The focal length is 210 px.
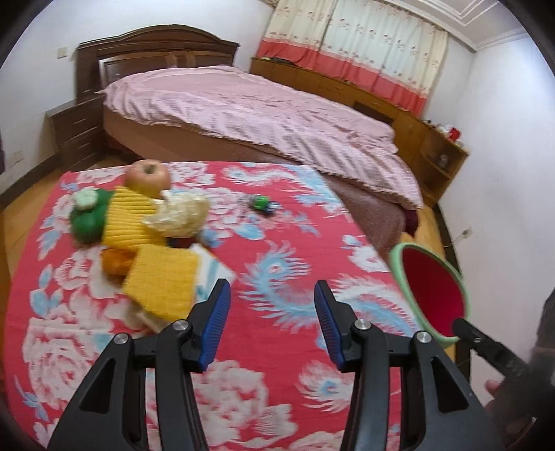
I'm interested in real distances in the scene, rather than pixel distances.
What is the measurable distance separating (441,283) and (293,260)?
40.9cm

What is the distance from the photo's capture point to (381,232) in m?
0.692

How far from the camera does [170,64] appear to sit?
1384mm

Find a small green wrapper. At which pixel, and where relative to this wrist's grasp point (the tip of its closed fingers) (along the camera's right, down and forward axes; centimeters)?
[262,203], offset (-1.8, -7.3, 18.0)

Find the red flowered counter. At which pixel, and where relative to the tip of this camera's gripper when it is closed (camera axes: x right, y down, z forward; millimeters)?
(271,399), offset (-3, 116, 15)

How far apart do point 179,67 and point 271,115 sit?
1.503m

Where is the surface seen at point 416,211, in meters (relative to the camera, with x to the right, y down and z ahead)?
(0.541, -0.070, 0.682)

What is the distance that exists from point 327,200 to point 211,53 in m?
2.540

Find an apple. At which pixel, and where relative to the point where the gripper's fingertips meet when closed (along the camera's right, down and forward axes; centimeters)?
(148, 179), offset (-15.8, -9.8, 9.8)

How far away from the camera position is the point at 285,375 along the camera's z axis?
0.165 meters

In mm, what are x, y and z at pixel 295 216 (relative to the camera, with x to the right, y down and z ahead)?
(32, -21, 331)

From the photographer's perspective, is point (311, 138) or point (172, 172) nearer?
point (172, 172)

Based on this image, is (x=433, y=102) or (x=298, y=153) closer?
(x=298, y=153)

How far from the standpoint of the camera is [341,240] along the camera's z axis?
31.7 centimetres

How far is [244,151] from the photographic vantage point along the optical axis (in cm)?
74.5

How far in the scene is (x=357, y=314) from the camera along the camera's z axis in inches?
8.99

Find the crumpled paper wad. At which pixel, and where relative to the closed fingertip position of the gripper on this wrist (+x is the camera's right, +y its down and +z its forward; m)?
(180, 217), offset (-0.097, -0.047, 0.075)

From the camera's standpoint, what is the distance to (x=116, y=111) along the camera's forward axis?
2.876ft

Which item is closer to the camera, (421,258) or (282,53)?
(421,258)

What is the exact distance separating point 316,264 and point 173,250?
17.6 cm

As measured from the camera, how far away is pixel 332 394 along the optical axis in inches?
6.13
